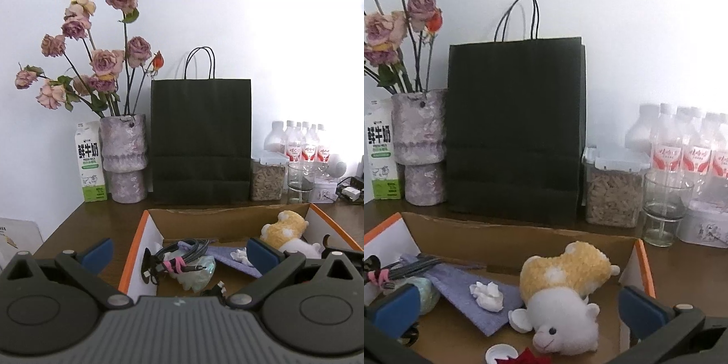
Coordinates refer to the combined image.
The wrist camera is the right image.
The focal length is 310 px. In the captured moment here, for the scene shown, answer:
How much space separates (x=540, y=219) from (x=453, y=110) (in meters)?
0.262

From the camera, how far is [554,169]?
0.527 meters

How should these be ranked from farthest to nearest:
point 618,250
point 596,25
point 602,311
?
point 596,25
point 618,250
point 602,311

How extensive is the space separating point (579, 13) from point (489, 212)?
1.441 feet

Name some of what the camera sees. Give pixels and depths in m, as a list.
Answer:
- plush toy [563, 298]: 0.276 m
- cardboard box [520, 237]: 0.380 m
- white cap [499, 354]: 0.250 m
- crumpled tissue [486, 294]: 0.307 m
- brown desk [725, 288]: 0.365 m

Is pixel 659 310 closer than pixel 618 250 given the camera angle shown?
Yes

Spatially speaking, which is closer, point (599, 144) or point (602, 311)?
point (602, 311)

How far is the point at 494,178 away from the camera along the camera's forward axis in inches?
22.07

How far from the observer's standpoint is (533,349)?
265 millimetres

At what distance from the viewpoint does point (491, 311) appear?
0.973 feet

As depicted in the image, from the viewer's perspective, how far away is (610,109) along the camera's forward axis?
1.953ft

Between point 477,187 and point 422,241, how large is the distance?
18.5 centimetres

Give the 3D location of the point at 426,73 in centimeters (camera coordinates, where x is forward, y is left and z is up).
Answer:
(59.7, 25.3, 24.1)

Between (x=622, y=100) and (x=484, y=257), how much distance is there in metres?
0.402

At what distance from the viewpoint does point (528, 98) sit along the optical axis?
50.9cm

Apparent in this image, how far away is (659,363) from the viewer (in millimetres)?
59

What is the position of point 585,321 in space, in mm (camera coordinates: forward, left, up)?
(254, -38, -125)

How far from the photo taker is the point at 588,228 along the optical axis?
0.541 meters
